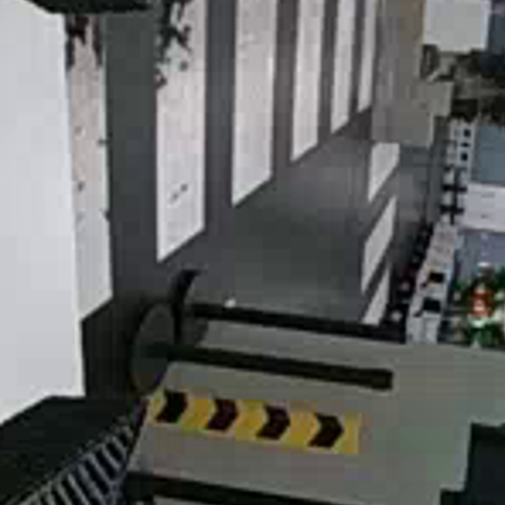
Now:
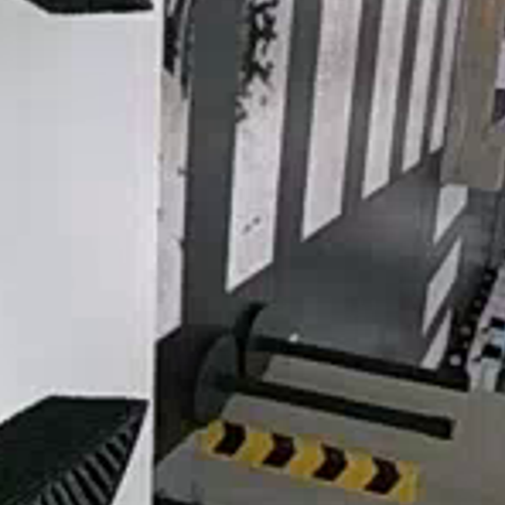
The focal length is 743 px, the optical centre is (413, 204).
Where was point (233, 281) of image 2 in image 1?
[164, 251]
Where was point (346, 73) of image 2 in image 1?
[267, 34]
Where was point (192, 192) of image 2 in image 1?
[114, 162]
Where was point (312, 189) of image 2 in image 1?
[239, 153]
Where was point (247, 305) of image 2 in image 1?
[179, 273]
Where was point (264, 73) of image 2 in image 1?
[182, 37]
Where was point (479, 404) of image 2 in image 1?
[417, 354]
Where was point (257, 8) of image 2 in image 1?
out of view
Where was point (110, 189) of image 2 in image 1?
[19, 157]
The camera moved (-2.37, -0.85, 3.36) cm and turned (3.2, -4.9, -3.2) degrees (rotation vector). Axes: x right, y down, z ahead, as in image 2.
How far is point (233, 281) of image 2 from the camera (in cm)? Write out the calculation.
Same point in image 1: (164, 251)
Lens distortion: small
With the camera's turn undone = (164, 251) rotated by (-3.2, 4.9, 3.2) degrees = (229, 279)
Shift in x = 229 − 233 = -4 px, too small to triangulate
Estimated depth ≈ 273.4 cm
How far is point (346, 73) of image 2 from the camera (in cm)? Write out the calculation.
Same point in image 1: (267, 34)
Lens distortion: small
With the camera's turn undone = (267, 34) rotated by (-3.2, 4.9, 3.2) degrees = (342, 73)
Shift in x = 342 − 346 = -4 px, too small to triangulate
Estimated depth ≈ 359.0 cm
